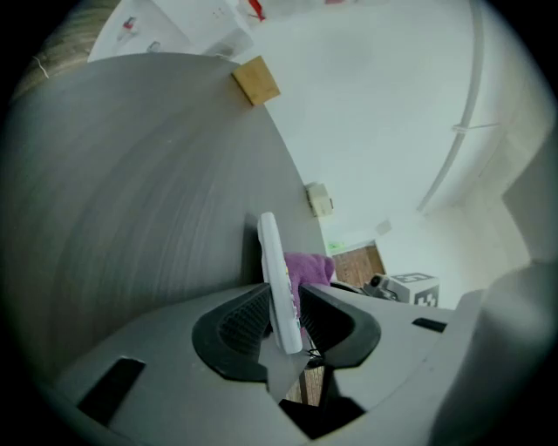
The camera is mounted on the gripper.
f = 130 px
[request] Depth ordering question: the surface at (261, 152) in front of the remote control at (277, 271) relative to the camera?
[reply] No
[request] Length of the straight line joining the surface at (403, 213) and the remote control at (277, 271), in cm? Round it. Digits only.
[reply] 203
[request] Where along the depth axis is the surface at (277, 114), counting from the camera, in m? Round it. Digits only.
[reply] 0.49
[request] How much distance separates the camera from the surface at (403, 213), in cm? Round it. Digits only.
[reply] 136
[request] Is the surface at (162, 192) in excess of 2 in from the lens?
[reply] Yes
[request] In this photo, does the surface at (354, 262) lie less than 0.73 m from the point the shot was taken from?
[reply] No
